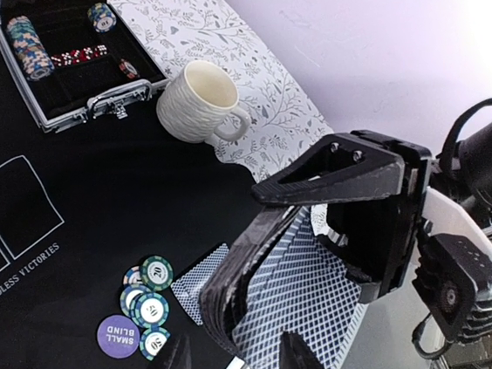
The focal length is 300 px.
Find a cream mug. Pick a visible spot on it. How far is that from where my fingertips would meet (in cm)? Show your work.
Where the fingertips would meet: at (235, 345), depth ~ 9.4 cm
Cream mug: at (187, 112), depth ~ 38.0 cm
Ahead = object depth - fingertip depth = 38.0 - 9.4 = 28.6 cm
Right of the fingertips ~ -6.2 cm
Down from the fingertips ~ -16.2 cm
Straight-line distance = sqrt(ahead**2 + right**2 + down**2) = sqrt(28.6**2 + (-6.2)**2 + (-16.2)**2) = 33.4 cm
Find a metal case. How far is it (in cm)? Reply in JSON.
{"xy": [110, 102], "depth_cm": 34.4}
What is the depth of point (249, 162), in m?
0.494
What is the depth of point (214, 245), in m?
0.384
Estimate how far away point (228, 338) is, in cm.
10.9
